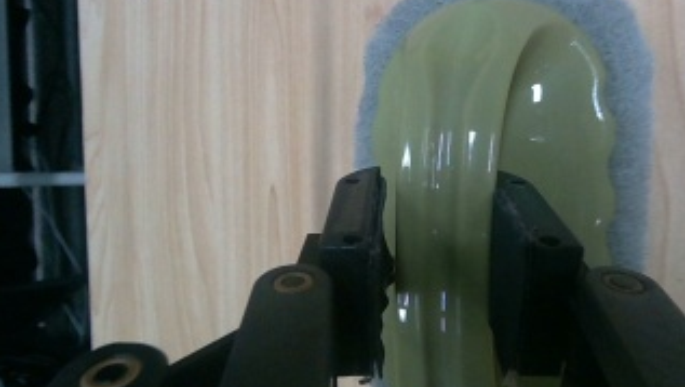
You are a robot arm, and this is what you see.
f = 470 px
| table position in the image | x=253, y=98 |
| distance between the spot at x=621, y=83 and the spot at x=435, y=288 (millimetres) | 86 |
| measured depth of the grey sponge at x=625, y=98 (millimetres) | 130 |
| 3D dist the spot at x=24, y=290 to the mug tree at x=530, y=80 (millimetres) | Can't see any mug tree |
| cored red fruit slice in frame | No |
